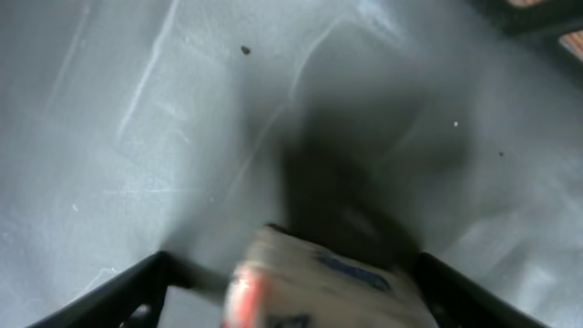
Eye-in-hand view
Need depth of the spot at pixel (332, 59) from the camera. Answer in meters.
It's about 0.082 metres away.
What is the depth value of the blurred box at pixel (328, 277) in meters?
I'd estimate 0.076 metres.
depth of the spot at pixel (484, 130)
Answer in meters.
Approximately 0.085 metres.
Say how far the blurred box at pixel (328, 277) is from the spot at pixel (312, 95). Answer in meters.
That's roughly 0.050 metres.
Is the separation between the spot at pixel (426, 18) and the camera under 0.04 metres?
no
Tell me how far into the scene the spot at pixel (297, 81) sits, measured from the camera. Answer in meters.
I'd estimate 0.084 metres.
